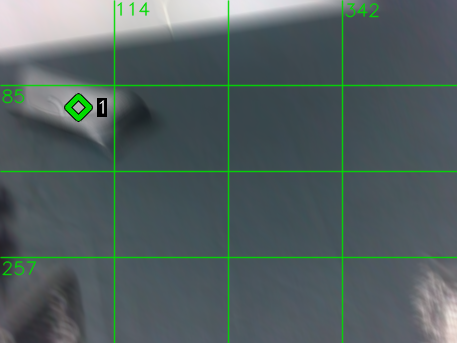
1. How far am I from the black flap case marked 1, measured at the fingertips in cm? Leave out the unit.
42
